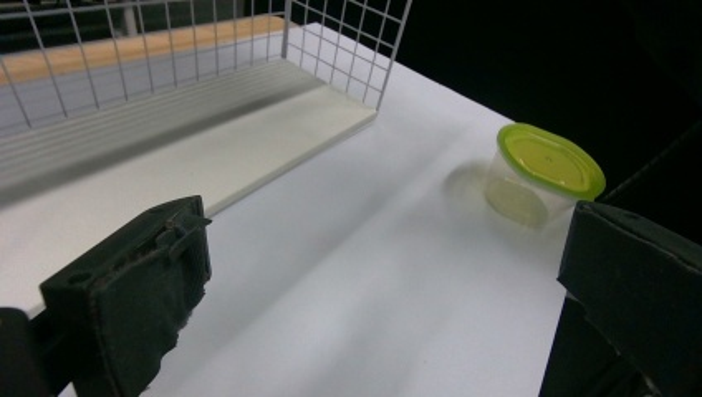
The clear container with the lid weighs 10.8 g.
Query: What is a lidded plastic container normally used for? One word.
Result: Storage
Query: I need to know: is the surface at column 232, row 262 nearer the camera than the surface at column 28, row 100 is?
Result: yes
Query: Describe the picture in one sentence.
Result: Two dark gripper fingers reach over a white tabletop that holds a clear container with a green lid and a white board with a wire grid.
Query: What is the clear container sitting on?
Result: The clear container is sitting on a white table.
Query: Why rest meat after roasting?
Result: Resting lets the juices settle so the meat stays moist when it is cut.
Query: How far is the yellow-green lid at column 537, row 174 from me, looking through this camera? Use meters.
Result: 0.305
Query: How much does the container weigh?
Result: 10.8 g
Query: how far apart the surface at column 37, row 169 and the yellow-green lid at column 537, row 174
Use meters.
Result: 0.385
